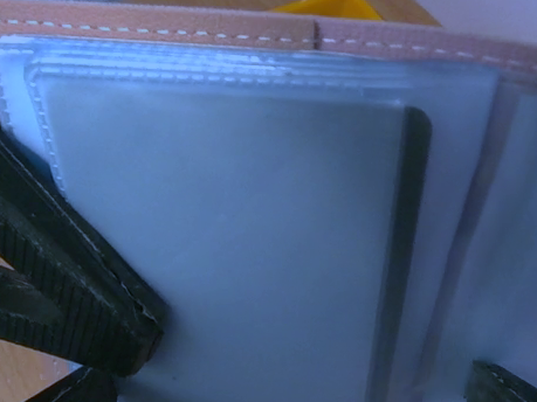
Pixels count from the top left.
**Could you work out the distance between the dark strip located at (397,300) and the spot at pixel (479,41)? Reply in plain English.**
Just about 1.7 inches.

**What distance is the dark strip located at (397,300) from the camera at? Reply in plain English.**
That's 3.1 inches.

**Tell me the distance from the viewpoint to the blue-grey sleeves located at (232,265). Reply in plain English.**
Maybe 2.9 inches.

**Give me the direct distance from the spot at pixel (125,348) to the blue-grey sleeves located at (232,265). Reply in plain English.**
~0.9 inches

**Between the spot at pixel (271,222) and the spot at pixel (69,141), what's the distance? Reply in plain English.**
Looks like 1.2 inches.

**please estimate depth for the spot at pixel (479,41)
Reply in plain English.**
Approximately 2.3 inches.

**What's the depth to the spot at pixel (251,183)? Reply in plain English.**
I'd estimate 2.6 inches.

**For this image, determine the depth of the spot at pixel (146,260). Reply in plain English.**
I'd say 3.0 inches.

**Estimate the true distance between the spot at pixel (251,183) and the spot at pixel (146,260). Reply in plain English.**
Straight line: 0.9 inches.

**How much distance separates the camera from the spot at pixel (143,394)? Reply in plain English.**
Maybe 3.6 inches.

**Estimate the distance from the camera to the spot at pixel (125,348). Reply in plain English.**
Around 3.0 inches.

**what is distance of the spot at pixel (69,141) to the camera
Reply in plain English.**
About 2.6 inches from the camera.

